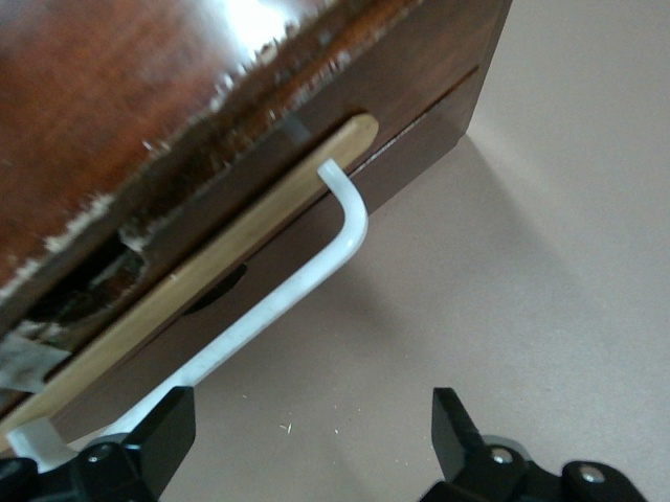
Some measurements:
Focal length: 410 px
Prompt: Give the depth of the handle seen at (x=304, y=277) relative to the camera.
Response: About 14.1 cm.

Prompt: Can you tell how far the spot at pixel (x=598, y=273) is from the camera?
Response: About 26.6 cm.

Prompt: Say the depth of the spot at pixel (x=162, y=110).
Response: About 9.4 cm.

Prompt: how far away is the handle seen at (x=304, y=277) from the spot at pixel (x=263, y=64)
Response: About 7.0 cm.

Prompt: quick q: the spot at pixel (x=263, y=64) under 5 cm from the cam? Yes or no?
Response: No.

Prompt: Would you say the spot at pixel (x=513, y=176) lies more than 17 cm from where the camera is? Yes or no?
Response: Yes.

